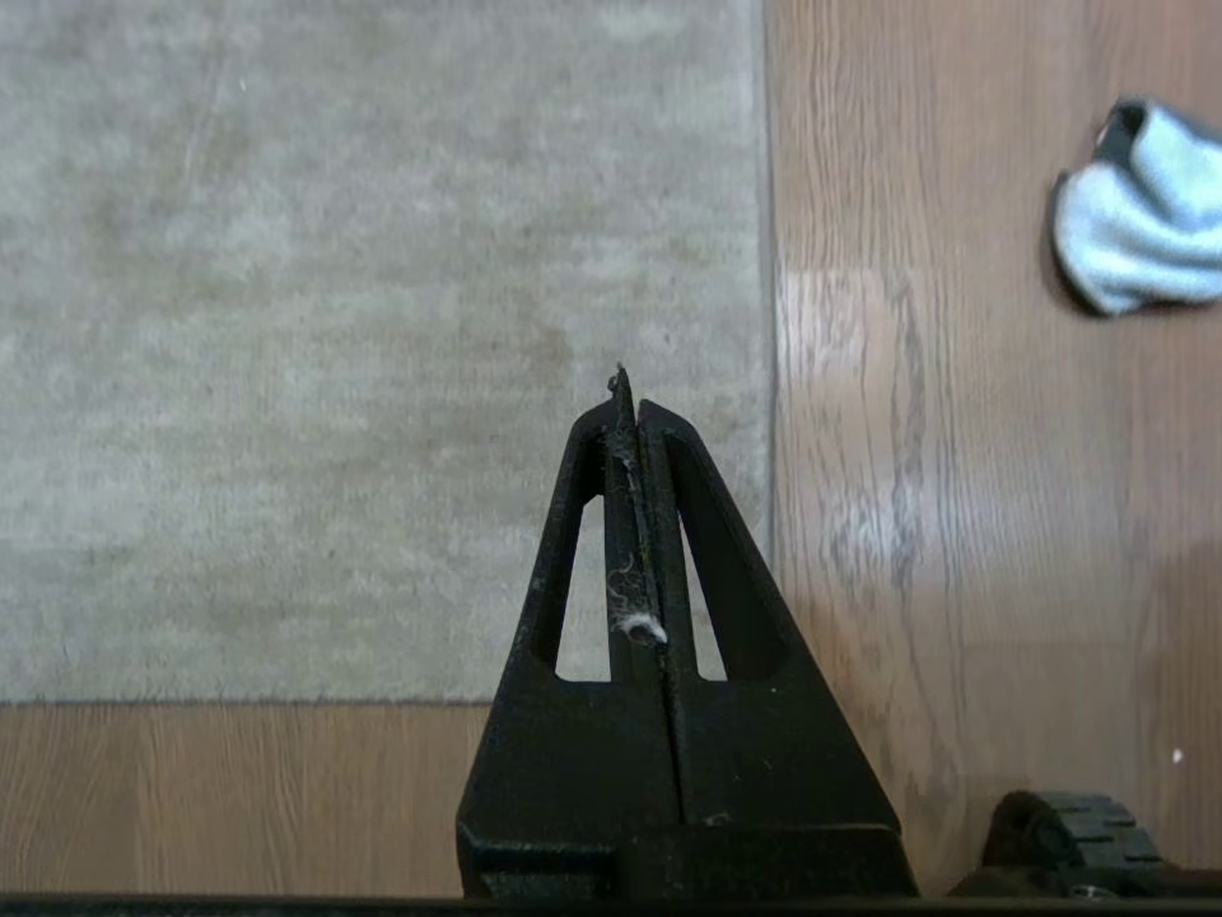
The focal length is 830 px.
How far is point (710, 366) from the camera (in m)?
0.637
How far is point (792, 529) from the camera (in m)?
0.638
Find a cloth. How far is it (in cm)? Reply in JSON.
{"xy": [1165, 210], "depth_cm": 61.0}
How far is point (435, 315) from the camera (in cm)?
64.9
